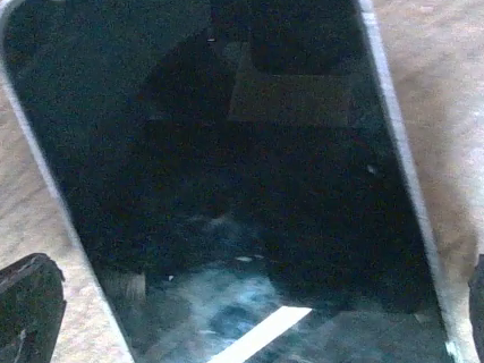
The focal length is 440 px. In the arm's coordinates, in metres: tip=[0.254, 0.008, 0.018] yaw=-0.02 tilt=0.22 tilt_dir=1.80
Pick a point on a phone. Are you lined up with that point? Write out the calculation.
Phone: pixel (196, 73)
Where the gripper would land: (267, 267)
Error right in the image: about -0.015 m
Error up in the image: about 0.045 m
Image right, in the arm's axes = (cos(yaw), sin(yaw)) = (cos(-0.02), sin(-0.02)) = (1.000, -0.020)
Image up, in the arm's axes = (-sin(yaw), cos(yaw)) = (0.020, 1.000)
Move = error right * image right + error up * image up = -0.015 * (1.000, -0.020) + 0.045 * (0.020, 1.000) = (-0.014, 0.045) m
New position = tip + move = (0.254, 0.008) + (-0.014, 0.045) = (0.240, 0.053) m
Length of the move = sqrt((-0.014)^2 + 0.045^2) = 0.047 m
Lined up (within 0.02 m)? 0.047 >= 0.02, so no
